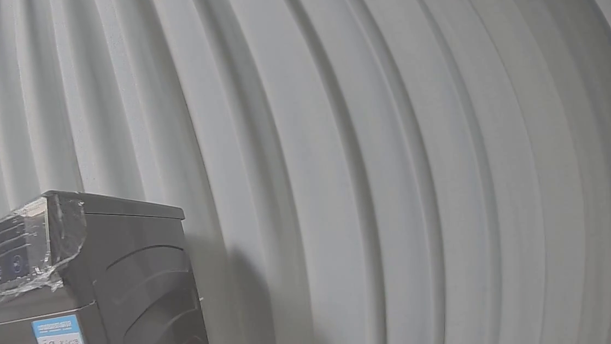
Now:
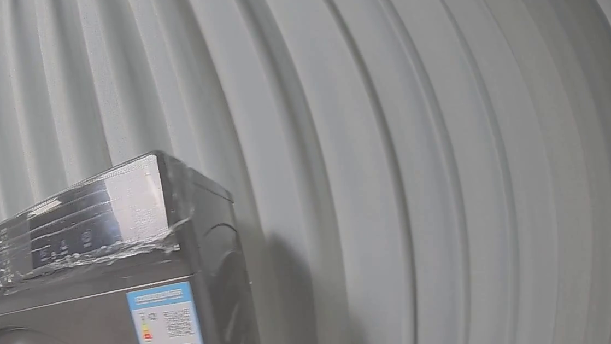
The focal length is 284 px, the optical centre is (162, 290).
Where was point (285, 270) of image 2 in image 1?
[245, 284]
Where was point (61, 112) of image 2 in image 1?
[33, 128]
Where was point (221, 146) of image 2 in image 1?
[181, 160]
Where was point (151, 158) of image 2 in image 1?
[43, 199]
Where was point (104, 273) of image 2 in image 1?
[14, 303]
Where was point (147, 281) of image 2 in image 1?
[46, 312]
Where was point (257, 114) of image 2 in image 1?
[217, 126]
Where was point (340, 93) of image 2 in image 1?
[302, 102]
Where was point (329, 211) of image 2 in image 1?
[291, 224]
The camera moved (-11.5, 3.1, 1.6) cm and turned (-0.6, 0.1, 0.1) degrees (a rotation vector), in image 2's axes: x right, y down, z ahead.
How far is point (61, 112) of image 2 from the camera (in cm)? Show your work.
In image 1: (33, 128)
Lens distortion: too large to triangulate
Depth by eye ≈ 86.2 cm
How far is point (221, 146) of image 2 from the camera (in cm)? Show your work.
In image 1: (181, 160)
Lens distortion: too large to triangulate
Depth by eye ≈ 73.4 cm
